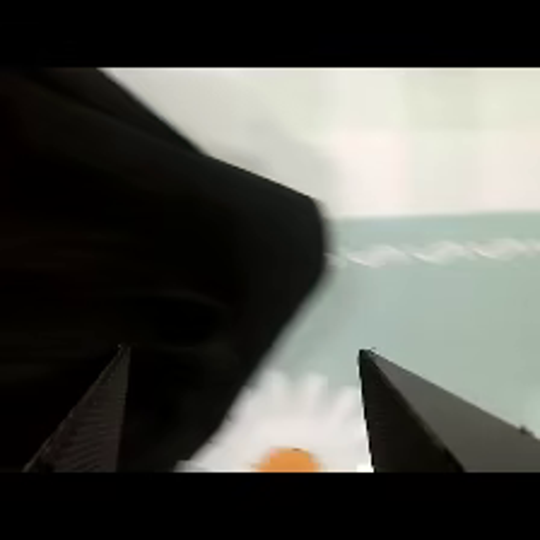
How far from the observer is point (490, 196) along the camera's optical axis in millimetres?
293

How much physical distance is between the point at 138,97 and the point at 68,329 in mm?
107

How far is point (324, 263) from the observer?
0.28 metres

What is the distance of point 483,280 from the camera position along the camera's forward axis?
300mm

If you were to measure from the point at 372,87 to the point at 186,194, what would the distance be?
0.10 meters

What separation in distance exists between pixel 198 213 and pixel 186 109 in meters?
0.05

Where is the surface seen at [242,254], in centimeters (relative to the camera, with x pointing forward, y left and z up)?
(27.1, 0.4, 1.2)

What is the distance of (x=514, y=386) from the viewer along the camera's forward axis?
315 millimetres

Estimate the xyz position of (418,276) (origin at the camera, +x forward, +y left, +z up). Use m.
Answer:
(0.292, -0.084, 0.002)

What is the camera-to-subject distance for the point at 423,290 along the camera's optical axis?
0.29m

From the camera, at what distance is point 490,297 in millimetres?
303

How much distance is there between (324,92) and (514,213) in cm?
11.9

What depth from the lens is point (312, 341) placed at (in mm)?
287

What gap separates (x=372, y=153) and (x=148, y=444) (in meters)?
0.18

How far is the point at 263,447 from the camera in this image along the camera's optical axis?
0.957 ft

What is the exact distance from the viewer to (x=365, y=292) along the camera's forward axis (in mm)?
288

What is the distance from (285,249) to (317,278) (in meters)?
0.02

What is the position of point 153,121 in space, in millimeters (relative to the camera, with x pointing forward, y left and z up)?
(251, 43, 68)
